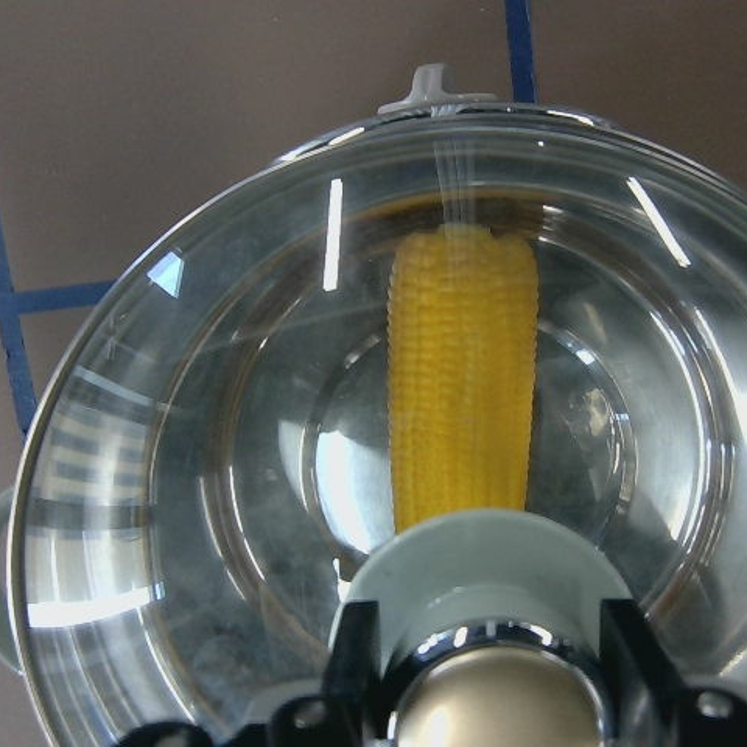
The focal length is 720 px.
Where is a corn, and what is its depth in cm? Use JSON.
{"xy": [462, 374], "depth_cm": 23.3}
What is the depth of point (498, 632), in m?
0.135
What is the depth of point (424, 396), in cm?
23.8
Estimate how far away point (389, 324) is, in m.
0.248
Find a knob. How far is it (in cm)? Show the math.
Position in the image: (478, 719)
Opposite edges: (406, 695), (587, 695)
Size in pixels = 587 - 406 = 181 px
Real size ~ 3.3 cm
Distance = focal length * real size / size in pixels = 720 * 3.3 / 181 = 13.1 cm
